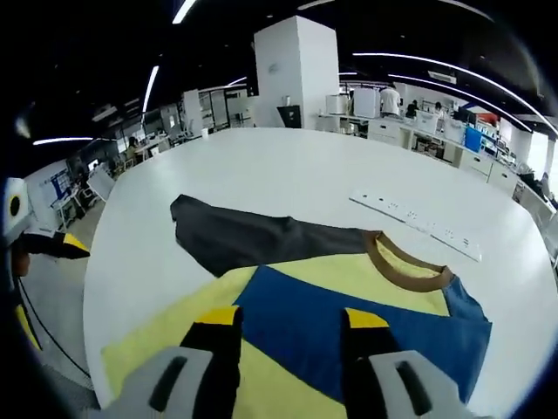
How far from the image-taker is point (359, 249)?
232 mm

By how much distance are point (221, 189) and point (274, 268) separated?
10.99 inches

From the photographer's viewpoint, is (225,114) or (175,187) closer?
(175,187)

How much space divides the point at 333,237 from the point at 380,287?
0.099 metres

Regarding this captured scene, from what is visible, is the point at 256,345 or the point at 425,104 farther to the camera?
the point at 425,104

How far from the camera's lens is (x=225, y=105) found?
5018 mm

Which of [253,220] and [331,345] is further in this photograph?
[253,220]

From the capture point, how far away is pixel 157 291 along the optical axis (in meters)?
0.193

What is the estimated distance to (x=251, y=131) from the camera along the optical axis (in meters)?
1.158

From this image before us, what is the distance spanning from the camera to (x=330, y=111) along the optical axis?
206.1cm

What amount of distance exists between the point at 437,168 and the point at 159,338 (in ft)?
2.809

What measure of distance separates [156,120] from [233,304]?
6627mm

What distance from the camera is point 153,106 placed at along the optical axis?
3.740 meters

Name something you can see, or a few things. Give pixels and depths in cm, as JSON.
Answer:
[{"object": "white strip", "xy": [414, 226], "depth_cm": 26.2}, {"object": "brown-edged collar", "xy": [404, 263], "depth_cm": 20.2}, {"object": "dark grey sleeve", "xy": [235, 240], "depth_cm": 26.4}, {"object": "blue sleeve", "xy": [305, 326], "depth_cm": 15.8}]

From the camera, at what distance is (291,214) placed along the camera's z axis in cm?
31.4

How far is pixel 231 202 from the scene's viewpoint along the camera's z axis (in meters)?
0.362

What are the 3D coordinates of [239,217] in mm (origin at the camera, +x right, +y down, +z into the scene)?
(-84, -10, 313)

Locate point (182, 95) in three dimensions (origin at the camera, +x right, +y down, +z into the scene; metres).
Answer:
(-3.410, -4.142, 4.147)
